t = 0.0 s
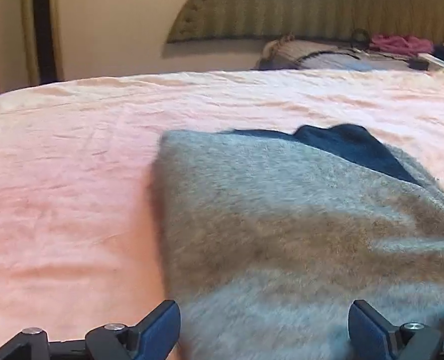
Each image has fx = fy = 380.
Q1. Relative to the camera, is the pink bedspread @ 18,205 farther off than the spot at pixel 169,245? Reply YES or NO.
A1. YES

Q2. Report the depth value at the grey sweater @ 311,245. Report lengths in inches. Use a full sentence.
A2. The camera's distance to the grey sweater @ 311,245 comes out to 7 in.

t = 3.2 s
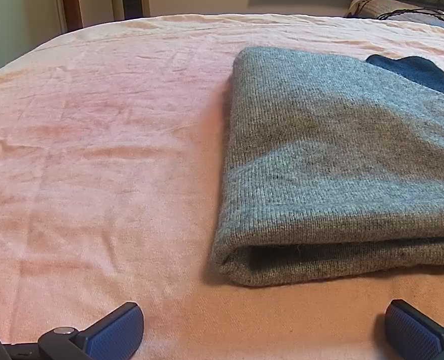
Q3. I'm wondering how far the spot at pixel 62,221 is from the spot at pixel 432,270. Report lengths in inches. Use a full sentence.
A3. The vector from the spot at pixel 432,270 to the spot at pixel 62,221 has a length of 7 in.

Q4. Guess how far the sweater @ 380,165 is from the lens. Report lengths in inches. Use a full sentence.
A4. Measured from the camera, the sweater @ 380,165 is 7 in away.

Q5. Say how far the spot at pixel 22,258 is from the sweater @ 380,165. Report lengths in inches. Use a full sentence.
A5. The vector from the spot at pixel 22,258 to the sweater @ 380,165 has a length of 7 in.

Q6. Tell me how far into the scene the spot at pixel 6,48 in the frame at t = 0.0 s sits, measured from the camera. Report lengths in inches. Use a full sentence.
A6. The estimated depth of the spot at pixel 6,48 in the frame at t = 0.0 s from the camera is 48 in.

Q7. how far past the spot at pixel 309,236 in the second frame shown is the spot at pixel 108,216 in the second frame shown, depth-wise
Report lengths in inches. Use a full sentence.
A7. Along the optical axis, the spot at pixel 108,216 in the second frame shown is offset behind the spot at pixel 309,236 in the second frame shown by 2 in.

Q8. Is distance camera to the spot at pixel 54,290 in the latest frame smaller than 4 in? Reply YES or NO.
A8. NO

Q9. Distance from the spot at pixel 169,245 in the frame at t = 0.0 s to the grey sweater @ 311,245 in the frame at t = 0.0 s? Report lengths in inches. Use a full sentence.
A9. The segment joining the grey sweater @ 311,245 in the frame at t = 0.0 s and the spot at pixel 169,245 in the frame at t = 0.0 s has a length of 3 in.

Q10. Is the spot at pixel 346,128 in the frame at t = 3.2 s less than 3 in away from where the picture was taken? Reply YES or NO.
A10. NO

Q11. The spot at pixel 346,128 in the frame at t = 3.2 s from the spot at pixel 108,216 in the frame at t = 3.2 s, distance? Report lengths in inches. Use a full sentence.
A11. The actual distance between the spot at pixel 346,128 in the frame at t = 3.2 s and the spot at pixel 108,216 in the frame at t = 3.2 s is close to 5 in.

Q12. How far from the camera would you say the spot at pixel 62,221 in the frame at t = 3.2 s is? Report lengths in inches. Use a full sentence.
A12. The spot at pixel 62,221 in the frame at t = 3.2 s appears at a camera distance of 7 in.

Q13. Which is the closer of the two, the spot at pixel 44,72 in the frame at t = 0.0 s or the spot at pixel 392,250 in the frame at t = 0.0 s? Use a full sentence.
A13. Weighing the spot at pixel 44,72 in the frame at t = 0.0 s against the spot at pixel 392,250 in the frame at t = 0.0 s for camera distance, the nearer is the spot at pixel 392,250 in the frame at t = 0.0 s.

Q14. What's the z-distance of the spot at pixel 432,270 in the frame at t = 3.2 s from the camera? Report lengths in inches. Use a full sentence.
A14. The spot at pixel 432,270 in the frame at t = 3.2 s appears at a camera distance of 6 in.

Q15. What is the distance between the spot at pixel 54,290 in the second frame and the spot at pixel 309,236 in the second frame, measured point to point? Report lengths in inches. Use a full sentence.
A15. The spot at pixel 54,290 in the second frame and the spot at pixel 309,236 in the second frame are 4 in apart.

